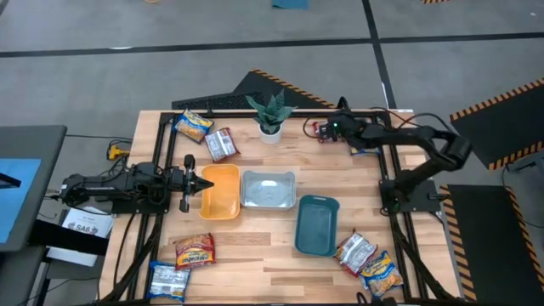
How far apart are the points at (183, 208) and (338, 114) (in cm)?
58.1
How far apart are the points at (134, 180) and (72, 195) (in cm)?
22.2
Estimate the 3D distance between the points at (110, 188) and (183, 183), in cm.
22.6
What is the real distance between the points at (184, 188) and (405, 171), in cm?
72.8
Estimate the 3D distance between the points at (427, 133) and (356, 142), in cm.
21.3
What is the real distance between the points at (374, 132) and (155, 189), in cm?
71.2
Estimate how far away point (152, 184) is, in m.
0.82
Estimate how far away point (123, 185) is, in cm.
84.6
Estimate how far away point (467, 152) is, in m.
0.67
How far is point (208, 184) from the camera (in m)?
0.88
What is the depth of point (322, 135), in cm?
101.7
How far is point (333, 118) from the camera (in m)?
0.90
